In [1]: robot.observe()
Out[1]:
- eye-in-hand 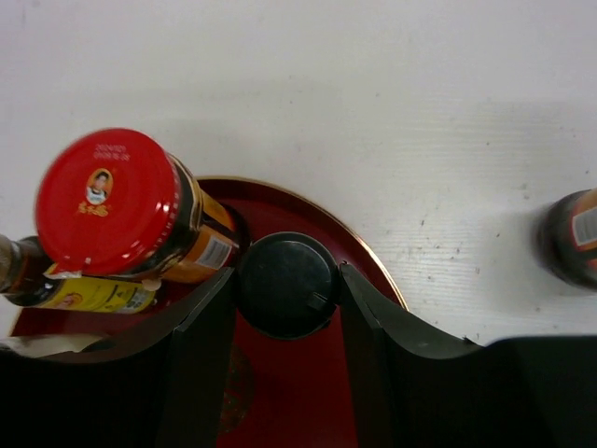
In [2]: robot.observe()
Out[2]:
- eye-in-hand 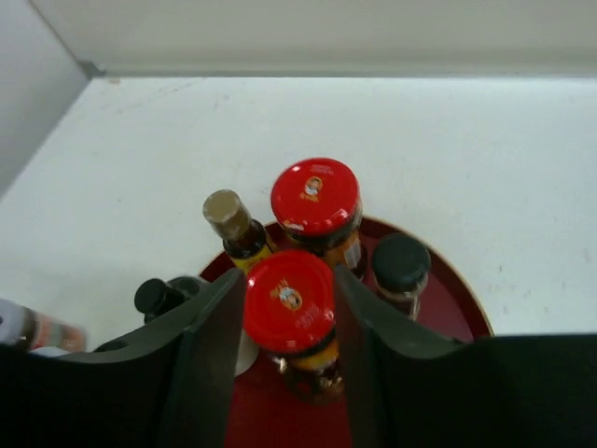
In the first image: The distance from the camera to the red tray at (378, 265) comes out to two hundred forty-two millimetres.
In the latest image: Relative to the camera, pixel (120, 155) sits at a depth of five hundred forty-eight millimetres.
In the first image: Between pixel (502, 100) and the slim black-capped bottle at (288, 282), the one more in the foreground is the slim black-capped bottle at (288, 282).
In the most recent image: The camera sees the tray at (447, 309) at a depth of three hundred thirty-six millimetres.
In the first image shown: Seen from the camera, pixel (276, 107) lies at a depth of three hundred nine millimetres.
